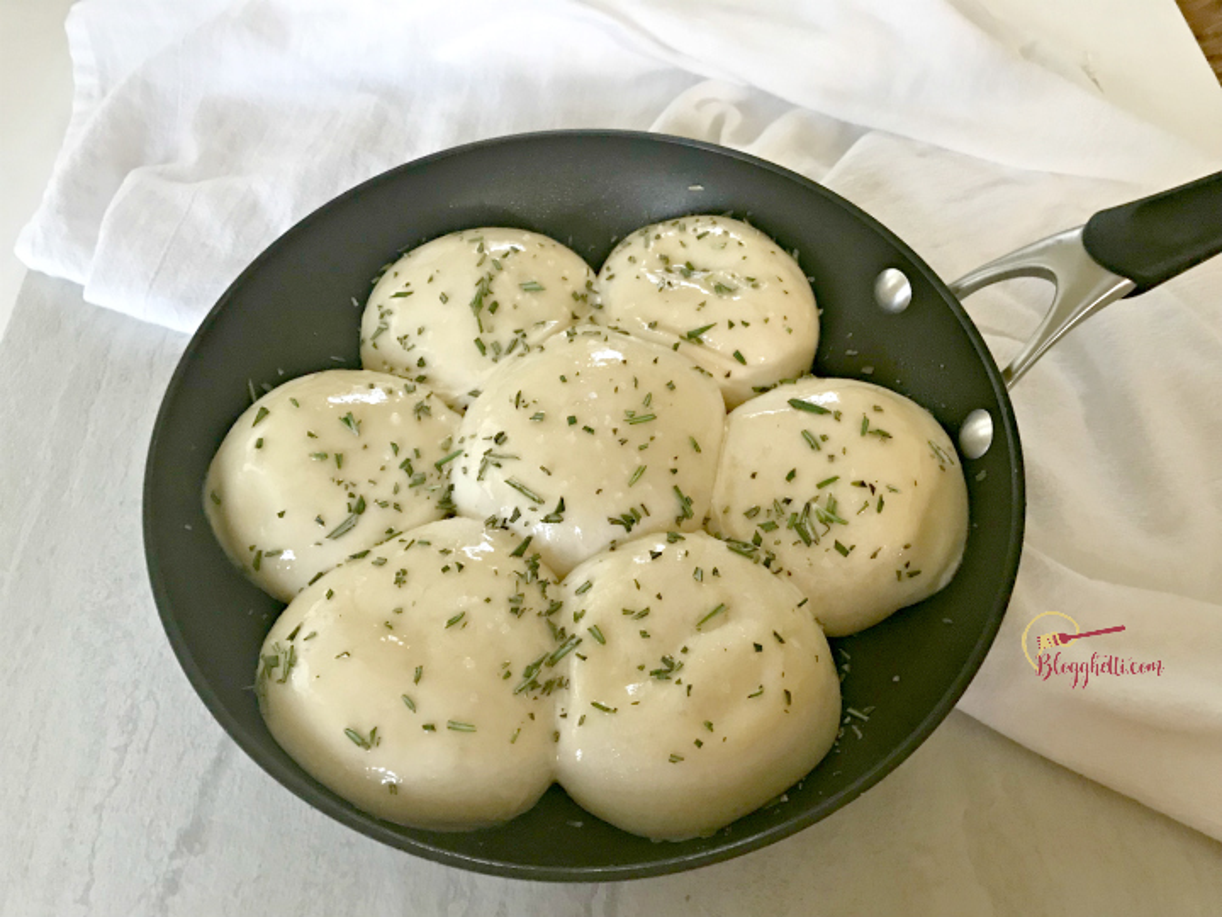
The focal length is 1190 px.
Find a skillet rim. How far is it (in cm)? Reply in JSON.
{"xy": [657, 863], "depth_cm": 31.3}
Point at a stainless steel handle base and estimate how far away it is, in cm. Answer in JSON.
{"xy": [1068, 282], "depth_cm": 38.3}
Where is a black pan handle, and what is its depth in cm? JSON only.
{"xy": [1158, 233], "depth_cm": 37.6}
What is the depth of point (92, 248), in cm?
48.7
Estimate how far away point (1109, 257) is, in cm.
37.6
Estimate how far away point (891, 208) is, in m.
0.492
